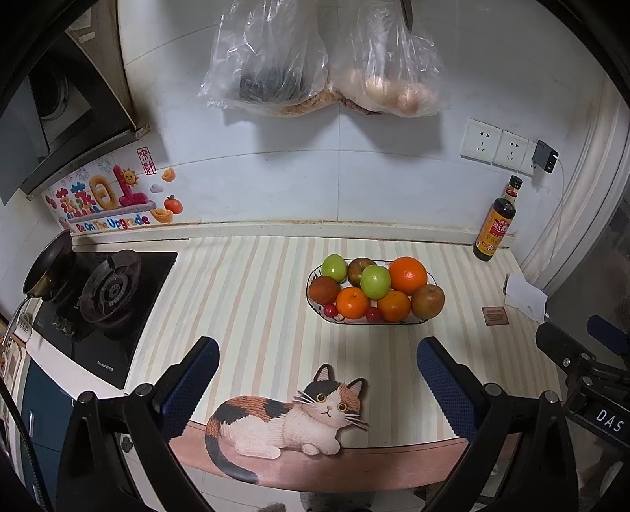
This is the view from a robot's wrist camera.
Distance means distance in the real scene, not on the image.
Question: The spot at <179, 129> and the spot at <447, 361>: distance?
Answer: ~22 inches

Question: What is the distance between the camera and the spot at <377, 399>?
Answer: ~14 inches

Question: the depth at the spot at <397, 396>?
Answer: ~14 inches

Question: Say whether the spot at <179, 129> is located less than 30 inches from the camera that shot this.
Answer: Yes

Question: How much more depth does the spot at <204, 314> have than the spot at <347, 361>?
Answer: ~3 inches

